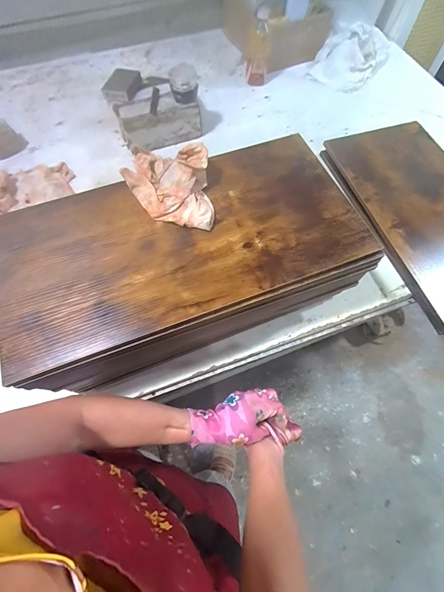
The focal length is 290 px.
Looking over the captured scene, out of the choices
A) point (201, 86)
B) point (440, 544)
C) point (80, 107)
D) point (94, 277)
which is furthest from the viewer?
point (440, 544)

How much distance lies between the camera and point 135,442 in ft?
1.299

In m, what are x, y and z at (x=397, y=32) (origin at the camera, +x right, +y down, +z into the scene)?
(0.621, -0.934, 1.033)

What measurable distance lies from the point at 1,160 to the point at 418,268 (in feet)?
3.452

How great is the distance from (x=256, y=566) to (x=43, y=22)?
1.289m

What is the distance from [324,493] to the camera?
1.221 meters

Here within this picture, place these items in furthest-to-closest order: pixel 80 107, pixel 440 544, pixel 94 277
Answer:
pixel 440 544 > pixel 80 107 > pixel 94 277

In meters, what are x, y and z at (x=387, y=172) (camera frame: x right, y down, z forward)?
(0.400, -0.298, 0.703)

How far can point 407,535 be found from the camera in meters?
1.171

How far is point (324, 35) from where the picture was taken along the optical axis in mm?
919

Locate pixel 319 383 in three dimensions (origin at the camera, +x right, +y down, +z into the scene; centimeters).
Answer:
(47.1, 42.1, 140.1)

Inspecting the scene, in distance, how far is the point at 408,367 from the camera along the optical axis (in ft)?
4.653

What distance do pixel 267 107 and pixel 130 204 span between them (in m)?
0.657

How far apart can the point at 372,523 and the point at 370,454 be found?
256 mm

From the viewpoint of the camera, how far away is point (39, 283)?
414 millimetres

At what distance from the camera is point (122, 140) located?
802 mm

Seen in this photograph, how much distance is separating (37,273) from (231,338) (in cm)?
35.2

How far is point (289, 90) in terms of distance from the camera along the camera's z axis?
35.82 inches

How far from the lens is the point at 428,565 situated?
1.124m

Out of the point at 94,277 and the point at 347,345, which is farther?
the point at 347,345

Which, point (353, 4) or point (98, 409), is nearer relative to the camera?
point (98, 409)

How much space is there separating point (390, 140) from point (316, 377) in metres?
1.037

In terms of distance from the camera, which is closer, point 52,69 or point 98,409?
point 98,409
